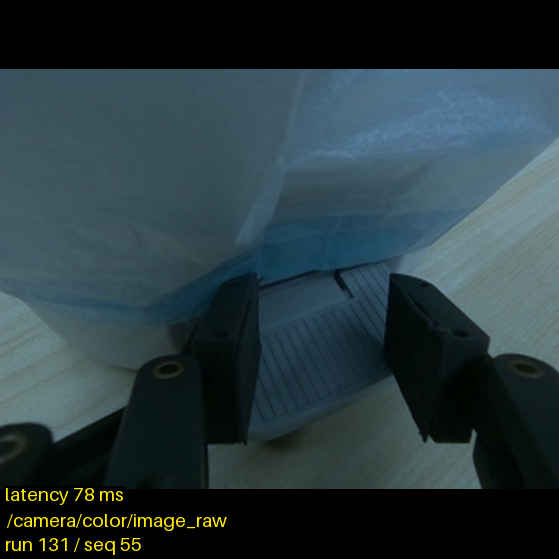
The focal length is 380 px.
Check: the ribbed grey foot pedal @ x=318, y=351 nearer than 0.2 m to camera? yes
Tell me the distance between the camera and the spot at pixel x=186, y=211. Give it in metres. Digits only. 0.069
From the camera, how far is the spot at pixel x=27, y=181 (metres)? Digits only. 0.057
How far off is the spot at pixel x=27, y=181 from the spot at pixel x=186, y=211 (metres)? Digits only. 0.024
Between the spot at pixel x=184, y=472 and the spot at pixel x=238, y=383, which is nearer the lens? spot at pixel x=184, y=472
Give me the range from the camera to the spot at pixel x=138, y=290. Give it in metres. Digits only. 0.088
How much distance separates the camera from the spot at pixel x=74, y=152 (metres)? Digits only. 0.054
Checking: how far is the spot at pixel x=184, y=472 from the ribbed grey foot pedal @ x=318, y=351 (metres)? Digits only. 0.056
